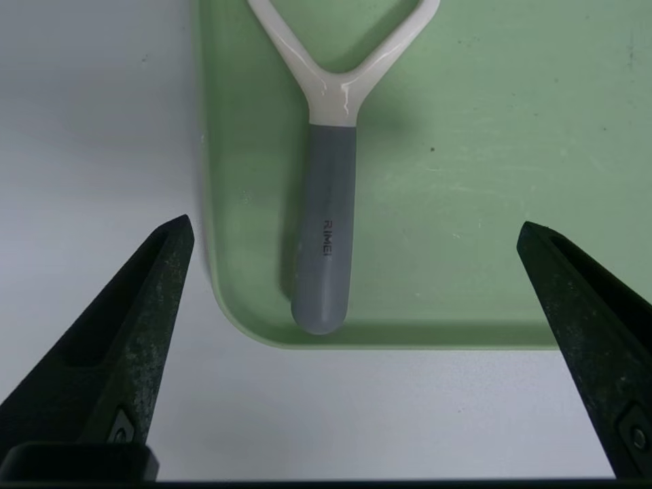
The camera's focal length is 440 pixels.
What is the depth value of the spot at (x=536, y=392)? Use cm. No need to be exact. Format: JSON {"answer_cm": 23}
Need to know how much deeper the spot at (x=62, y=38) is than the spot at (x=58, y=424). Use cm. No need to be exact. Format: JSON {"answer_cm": 10}
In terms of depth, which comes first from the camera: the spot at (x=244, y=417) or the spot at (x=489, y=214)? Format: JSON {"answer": "spot at (x=489, y=214)"}
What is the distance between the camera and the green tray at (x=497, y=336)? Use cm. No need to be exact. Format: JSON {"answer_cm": 20}
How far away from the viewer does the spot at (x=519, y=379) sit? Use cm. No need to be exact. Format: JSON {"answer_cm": 22}
